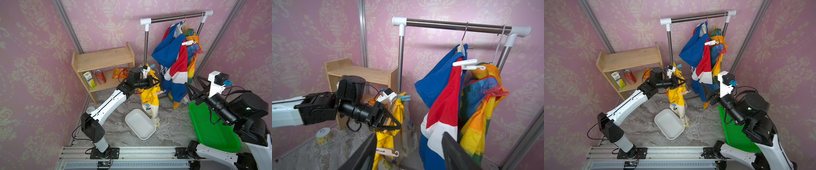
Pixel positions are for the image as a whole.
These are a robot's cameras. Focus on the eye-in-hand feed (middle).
Robot, is the rainbow jacket at x=478, y=117 under 42 cm from your finger tips?
=> Yes.
How far does the teal clothespin at x=405, y=97 sit from the gripper fingertips? In cm, please.
=> About 31.1 cm.
my fingertips and the red clothespin at x=496, y=92: how far apart? In cm, please.
=> About 28.0 cm.
